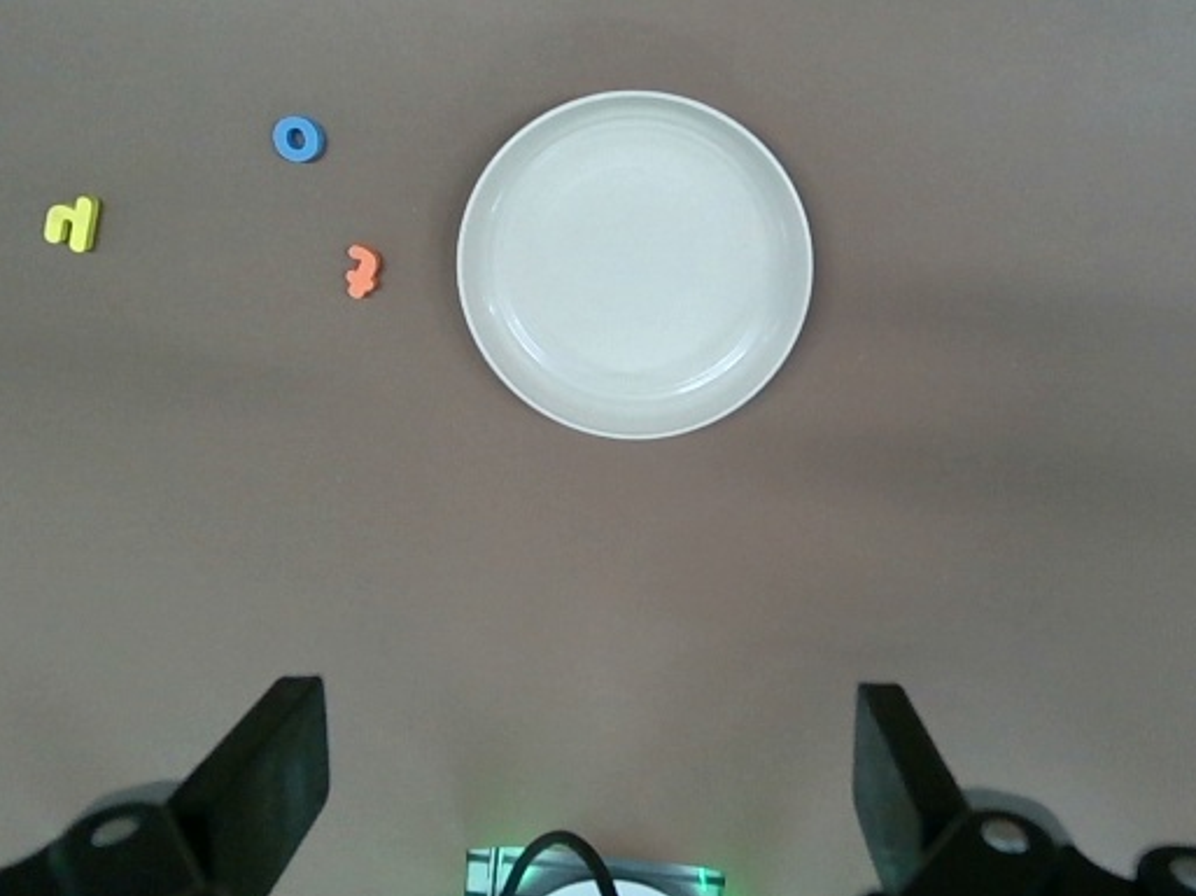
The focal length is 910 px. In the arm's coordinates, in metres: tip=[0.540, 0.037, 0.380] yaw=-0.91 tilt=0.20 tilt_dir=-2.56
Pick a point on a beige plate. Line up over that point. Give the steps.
Beige plate: pixel (637, 267)
Going straight down, the gripper lands at: (643, 275)
Error right in the image ≈ -0.004 m
Error up in the image ≈ 0.005 m
Image right, in the arm's axes = (cos(yaw), sin(yaw)) = (cos(-0.91), sin(-0.91)) = (0.614, -0.790)
Image up, in the arm's axes = (-sin(yaw), cos(yaw)) = (0.790, 0.614)
Move = error right * image right + error up * image up = -0.004 * (0.614, -0.790) + 0.005 * (0.790, 0.614) = (0.001, 0.006) m
Goal = tip + move = (0.540, 0.037) + (0.001, 0.006) = (0.541, 0.043) m
Length of the move = sqrt(0.001^2 + 0.006^2) = 0.006 m
Already lined up (within 0.02 m)? 0.006 < 0.02, so yes
